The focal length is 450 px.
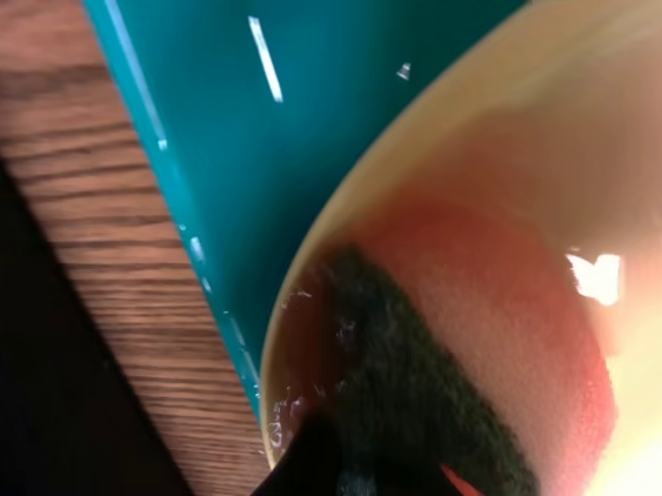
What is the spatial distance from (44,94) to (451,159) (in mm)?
77

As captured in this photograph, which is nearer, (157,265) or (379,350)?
(379,350)

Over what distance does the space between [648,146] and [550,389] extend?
4.5 cm

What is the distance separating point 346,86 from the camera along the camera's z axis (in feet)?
0.230

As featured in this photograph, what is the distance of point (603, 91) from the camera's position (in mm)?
65

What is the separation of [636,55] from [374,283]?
0.051m

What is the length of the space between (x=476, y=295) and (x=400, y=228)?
1.7 centimetres

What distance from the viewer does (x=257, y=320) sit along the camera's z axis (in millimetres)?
101

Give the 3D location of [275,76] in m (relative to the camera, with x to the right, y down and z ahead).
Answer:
(-0.009, -0.028, 0.072)

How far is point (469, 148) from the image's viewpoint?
7.3 cm

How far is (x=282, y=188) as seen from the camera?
8.2 centimetres

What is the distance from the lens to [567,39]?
61 mm

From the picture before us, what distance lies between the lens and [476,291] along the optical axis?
0.076m

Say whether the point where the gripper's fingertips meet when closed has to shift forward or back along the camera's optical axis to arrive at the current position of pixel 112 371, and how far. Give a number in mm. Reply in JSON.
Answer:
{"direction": "forward", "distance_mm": 26}

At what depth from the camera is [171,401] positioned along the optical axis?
127mm

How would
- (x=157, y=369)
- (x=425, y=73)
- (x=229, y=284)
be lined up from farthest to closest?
(x=157, y=369) → (x=229, y=284) → (x=425, y=73)

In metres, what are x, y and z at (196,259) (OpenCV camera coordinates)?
(-0.029, 0.003, 0.098)

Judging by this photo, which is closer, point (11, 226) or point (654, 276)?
point (654, 276)

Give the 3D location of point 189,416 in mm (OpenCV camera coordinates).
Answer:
(-40, 48, 128)

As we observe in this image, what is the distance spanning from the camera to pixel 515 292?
0.250 feet

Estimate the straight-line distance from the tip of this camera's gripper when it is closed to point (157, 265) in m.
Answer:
0.053

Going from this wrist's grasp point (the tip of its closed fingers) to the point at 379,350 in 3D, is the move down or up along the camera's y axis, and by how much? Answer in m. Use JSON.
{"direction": "up", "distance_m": 0.017}

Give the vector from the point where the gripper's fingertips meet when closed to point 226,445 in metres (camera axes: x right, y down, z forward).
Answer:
(-0.035, 0.024, 0.037)

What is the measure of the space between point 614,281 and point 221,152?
74mm

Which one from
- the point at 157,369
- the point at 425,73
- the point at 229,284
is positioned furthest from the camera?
the point at 157,369

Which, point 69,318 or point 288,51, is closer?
point 288,51

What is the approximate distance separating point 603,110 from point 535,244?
0.024m
